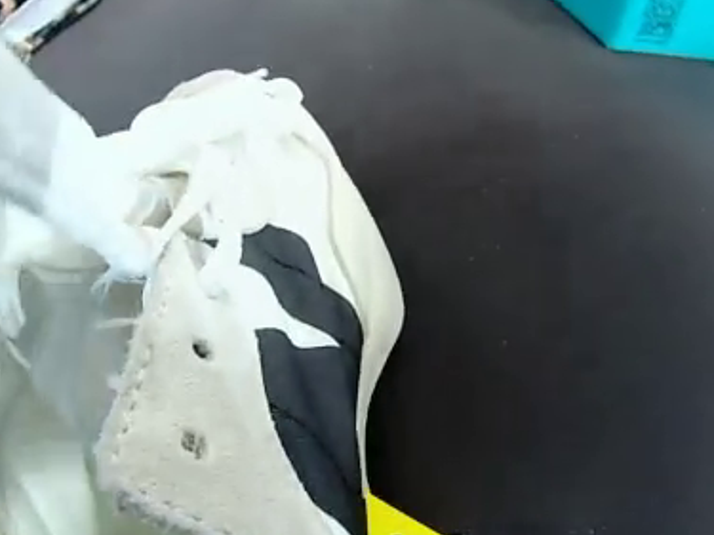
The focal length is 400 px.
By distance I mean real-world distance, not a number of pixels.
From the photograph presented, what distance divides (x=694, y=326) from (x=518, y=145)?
0.405 ft

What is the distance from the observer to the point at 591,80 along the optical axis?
207 millimetres

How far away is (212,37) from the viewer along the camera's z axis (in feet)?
0.952

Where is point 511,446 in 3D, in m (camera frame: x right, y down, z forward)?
(0.059, 0.065, 0.132)

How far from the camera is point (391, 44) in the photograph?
240mm

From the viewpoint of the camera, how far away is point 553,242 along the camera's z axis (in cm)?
16.4

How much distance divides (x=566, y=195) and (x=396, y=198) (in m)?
0.082

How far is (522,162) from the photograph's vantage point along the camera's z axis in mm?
184

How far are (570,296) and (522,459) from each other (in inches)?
2.78

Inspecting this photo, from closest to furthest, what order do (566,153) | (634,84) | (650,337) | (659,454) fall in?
(659,454) → (650,337) → (566,153) → (634,84)

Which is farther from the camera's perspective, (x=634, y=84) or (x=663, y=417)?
(x=634, y=84)

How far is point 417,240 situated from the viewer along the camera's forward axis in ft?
0.569

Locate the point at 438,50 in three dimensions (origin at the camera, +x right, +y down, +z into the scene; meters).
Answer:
(0.052, -0.144, 0.231)

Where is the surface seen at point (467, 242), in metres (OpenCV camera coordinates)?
(0.047, -0.012, 0.170)

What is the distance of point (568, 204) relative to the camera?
17.1 centimetres

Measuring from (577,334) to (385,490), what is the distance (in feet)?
0.327

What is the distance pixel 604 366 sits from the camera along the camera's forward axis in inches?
5.44

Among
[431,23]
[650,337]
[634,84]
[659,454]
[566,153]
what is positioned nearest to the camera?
[659,454]

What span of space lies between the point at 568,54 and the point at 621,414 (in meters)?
0.230

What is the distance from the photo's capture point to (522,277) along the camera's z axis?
0.159m

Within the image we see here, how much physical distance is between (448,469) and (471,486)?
11 mm

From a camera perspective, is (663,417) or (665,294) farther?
(665,294)
